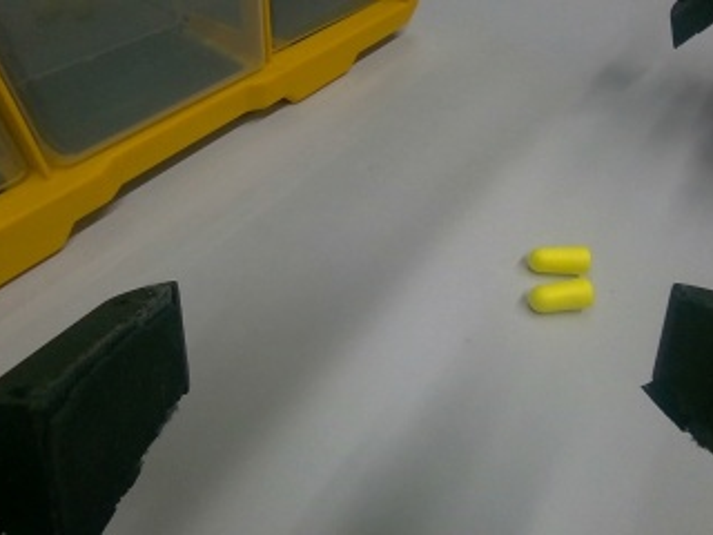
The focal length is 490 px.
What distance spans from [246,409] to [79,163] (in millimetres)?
117

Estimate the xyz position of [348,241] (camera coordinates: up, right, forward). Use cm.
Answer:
(1.1, -0.3, 21.4)

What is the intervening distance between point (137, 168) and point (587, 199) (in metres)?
0.22

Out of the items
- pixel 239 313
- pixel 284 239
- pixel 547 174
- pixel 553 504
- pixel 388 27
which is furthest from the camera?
pixel 388 27

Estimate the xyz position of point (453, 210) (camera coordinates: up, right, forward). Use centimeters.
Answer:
(2.7, 4.7, 23.1)

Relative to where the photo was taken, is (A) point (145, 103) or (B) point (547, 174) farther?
(B) point (547, 174)

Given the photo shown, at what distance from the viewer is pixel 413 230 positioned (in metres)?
0.22

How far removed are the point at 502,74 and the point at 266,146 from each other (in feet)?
0.56

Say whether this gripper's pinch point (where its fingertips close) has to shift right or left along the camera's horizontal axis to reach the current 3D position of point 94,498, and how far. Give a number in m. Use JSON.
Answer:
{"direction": "left", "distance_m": 0.049}

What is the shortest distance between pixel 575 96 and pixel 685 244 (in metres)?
0.13

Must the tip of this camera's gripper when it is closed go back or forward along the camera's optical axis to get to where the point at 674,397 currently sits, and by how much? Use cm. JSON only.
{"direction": "back", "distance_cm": 3.0}

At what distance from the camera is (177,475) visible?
0.15 metres

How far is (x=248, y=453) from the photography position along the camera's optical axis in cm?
15.5

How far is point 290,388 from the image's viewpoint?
0.555ft

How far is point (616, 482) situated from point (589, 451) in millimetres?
12

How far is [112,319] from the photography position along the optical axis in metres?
0.07

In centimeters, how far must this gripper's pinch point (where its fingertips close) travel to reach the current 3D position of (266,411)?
7.9

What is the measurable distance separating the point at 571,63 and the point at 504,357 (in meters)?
0.25

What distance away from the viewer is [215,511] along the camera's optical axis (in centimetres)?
14.3

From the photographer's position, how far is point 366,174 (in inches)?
9.55

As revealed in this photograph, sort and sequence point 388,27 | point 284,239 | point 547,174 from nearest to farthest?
point 284,239
point 547,174
point 388,27

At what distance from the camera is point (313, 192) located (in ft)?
0.76

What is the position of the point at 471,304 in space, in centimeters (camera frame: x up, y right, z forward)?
(-1.5, 4.7, 19.7)

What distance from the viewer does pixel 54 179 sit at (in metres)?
0.19

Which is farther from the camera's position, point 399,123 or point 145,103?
point 399,123

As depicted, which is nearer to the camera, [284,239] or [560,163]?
[284,239]

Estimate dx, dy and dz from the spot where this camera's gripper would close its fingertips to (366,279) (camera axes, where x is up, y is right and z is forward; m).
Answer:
(0.002, -0.010, 0.089)
